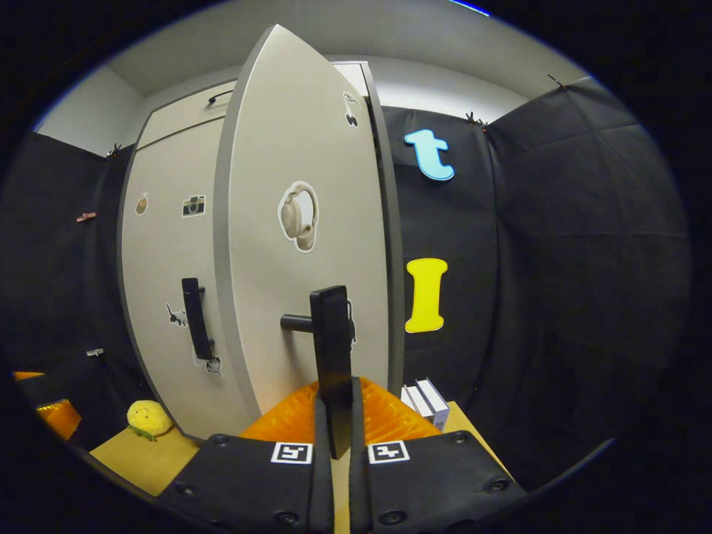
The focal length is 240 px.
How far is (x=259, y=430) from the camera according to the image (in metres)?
0.08

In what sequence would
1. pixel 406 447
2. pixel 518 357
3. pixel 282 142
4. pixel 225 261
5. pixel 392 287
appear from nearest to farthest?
pixel 406 447
pixel 225 261
pixel 282 142
pixel 392 287
pixel 518 357

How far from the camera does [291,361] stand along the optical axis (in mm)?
138

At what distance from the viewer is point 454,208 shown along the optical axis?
844 millimetres

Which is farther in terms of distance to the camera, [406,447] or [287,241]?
[287,241]

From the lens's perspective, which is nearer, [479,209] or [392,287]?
[392,287]

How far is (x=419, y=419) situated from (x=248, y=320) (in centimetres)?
10.7

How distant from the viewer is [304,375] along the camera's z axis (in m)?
0.14

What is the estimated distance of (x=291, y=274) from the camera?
146 millimetres

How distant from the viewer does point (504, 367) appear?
2.480 feet

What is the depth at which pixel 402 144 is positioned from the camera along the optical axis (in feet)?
2.69

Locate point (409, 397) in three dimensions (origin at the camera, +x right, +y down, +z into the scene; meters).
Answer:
(0.133, 0.350, 0.480)

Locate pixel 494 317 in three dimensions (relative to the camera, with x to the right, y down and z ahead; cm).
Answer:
(59.1, 23.8, 86.7)

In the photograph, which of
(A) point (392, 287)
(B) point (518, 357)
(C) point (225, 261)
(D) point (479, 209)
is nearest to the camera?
(C) point (225, 261)

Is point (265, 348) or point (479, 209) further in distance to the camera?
point (479, 209)

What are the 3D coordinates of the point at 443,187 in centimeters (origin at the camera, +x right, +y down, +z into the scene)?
(34.7, -35.2, 83.8)

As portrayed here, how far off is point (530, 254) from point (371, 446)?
90.9cm

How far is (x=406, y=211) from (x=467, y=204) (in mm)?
274

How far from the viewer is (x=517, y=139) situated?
2.213 feet

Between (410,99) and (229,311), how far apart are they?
126.4 centimetres

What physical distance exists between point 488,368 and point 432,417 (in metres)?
0.64

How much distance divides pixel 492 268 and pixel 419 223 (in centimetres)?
37.9

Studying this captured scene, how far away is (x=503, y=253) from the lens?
84.4 cm
